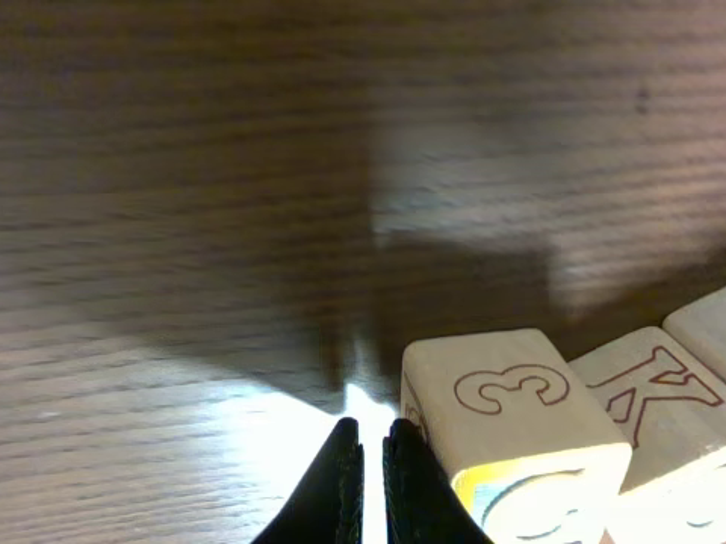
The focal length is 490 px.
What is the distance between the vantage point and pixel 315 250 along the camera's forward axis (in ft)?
0.272

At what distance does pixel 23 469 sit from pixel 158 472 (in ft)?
0.080

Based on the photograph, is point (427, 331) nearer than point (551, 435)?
No

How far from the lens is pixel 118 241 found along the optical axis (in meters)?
0.077

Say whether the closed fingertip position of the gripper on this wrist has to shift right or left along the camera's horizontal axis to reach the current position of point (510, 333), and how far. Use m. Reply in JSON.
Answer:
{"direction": "right", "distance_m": 0.028}

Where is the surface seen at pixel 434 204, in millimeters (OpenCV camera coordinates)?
(12, -11, 83)

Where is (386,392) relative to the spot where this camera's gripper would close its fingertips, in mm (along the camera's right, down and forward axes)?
(4, -9, 6)

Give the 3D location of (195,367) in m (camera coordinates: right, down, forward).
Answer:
(-0.031, 0.018, 0.090)

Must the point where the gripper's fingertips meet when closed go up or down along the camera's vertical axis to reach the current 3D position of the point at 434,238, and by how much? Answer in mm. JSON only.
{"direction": "up", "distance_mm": 40}

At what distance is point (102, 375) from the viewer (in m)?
0.088

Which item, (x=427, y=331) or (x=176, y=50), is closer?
(x=176, y=50)

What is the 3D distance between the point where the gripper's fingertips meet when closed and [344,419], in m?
0.007

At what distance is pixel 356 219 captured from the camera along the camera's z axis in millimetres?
81

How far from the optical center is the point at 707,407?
0.086 m

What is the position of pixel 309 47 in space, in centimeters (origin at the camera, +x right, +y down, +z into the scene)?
(-0.7, -3.1, 6.8)

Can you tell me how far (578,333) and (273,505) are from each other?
0.078 metres

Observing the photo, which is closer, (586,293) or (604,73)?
(604,73)

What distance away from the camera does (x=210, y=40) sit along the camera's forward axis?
6.6 centimetres

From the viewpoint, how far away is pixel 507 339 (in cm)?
9.4

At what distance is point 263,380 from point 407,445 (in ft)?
0.101

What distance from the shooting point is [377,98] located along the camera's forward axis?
0.073 metres

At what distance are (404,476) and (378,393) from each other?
0.031 meters

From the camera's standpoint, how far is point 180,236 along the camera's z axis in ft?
0.256
